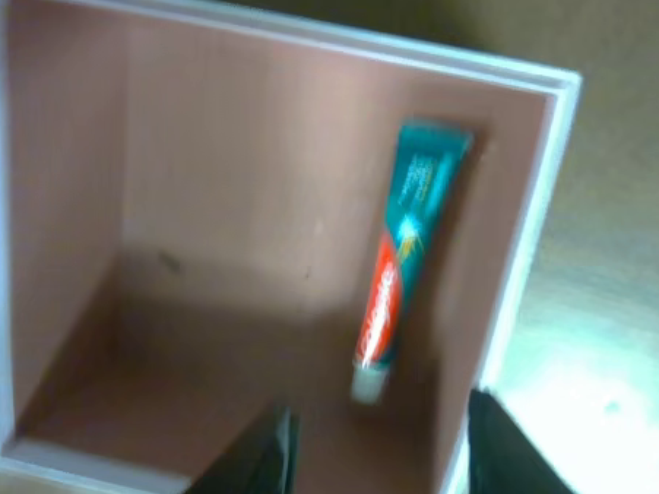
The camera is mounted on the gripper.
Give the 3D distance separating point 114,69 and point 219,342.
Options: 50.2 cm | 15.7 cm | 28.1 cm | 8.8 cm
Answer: 15.7 cm
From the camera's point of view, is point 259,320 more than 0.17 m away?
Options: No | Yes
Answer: Yes
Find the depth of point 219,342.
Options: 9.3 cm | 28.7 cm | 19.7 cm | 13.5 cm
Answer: 28.7 cm
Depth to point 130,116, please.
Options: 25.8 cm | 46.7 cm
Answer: 25.8 cm
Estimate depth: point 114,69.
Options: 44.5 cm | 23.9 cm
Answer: 23.9 cm
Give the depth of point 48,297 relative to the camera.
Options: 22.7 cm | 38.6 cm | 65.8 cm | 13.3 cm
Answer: 22.7 cm
